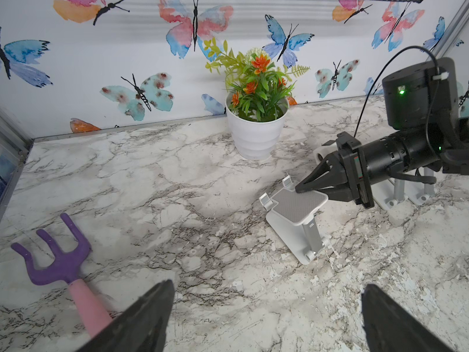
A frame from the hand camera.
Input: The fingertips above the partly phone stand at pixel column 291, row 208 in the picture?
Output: No.
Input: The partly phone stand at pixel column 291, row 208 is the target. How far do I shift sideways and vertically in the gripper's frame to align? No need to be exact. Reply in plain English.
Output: In gripper coordinates, pointing the fingers straight at the partly phone stand at pixel column 291, row 208 calls for a shift of 4 centimetres to the right and 7 centimetres down.
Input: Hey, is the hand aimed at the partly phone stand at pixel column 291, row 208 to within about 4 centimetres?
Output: No
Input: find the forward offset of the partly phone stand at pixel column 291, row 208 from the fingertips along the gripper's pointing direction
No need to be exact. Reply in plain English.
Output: The forward offset of the partly phone stand at pixel column 291, row 208 from the gripper's fingertips along the gripper's pointing direction is 17 centimetres.
